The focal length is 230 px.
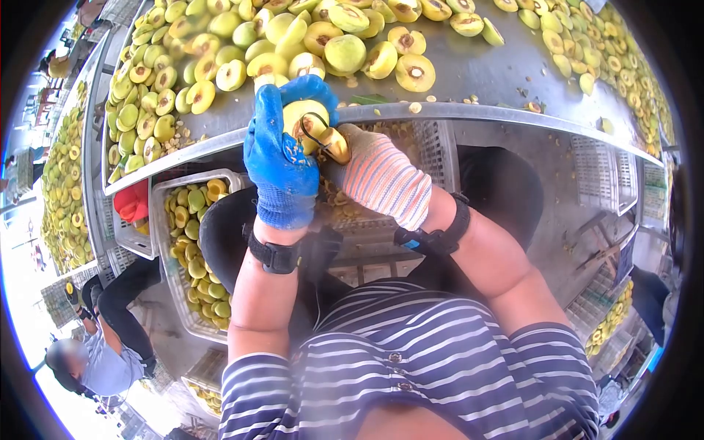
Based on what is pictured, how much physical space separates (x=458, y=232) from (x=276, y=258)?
19.3cm

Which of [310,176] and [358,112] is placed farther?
[358,112]

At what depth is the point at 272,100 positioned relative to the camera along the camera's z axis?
16.5 centimetres

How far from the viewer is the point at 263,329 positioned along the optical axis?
0.254 metres

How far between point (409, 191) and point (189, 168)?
0.827 metres

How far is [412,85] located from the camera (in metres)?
0.264

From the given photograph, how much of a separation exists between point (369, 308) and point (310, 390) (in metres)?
0.160

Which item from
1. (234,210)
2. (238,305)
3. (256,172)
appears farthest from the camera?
(234,210)

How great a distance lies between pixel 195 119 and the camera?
1.080ft

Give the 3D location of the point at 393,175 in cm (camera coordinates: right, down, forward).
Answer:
(4.6, -4.4, 20.7)

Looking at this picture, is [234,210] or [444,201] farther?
[234,210]

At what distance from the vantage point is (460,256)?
9.13 inches

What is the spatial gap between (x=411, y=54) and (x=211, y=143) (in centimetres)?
32.3

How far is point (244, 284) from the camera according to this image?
245 millimetres

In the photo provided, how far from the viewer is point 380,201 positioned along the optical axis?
216 mm

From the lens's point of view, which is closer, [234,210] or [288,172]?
[288,172]

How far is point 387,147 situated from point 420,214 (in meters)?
0.074

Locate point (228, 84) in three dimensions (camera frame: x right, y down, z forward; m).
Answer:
(-0.187, -0.222, 0.280)

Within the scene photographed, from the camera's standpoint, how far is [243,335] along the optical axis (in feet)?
0.777

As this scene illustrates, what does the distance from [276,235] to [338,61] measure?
24.3cm

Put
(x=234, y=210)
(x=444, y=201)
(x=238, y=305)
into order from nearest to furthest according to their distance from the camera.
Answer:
1. (x=444, y=201)
2. (x=238, y=305)
3. (x=234, y=210)

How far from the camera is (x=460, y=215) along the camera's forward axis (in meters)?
0.212

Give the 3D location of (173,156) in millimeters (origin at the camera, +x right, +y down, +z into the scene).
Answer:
(-291, -111, 290)
